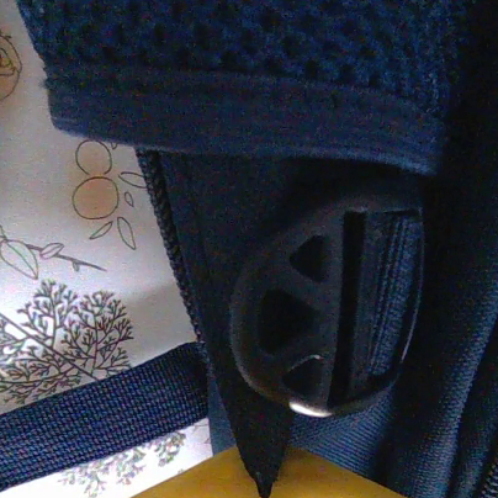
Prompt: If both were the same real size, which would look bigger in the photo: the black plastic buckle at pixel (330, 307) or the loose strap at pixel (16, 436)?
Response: the black plastic buckle

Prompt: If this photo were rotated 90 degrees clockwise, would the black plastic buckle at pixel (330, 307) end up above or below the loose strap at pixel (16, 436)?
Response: below

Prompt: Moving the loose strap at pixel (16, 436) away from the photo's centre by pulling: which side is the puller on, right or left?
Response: left

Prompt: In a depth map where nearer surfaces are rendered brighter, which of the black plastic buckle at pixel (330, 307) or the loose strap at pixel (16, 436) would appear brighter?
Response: the black plastic buckle

